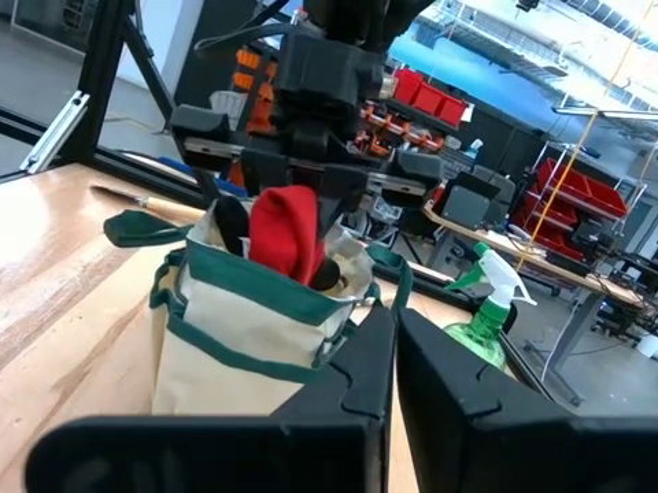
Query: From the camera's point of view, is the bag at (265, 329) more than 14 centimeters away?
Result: Yes.
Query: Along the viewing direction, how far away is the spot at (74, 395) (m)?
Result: Approx. 0.307 meters.
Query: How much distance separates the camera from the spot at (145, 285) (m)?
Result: Approx. 0.467 meters.
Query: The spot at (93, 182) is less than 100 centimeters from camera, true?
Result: Yes.
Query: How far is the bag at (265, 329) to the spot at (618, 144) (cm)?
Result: Approx. 566.3 centimeters.
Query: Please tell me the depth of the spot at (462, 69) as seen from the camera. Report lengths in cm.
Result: Approx. 465.9 centimeters.
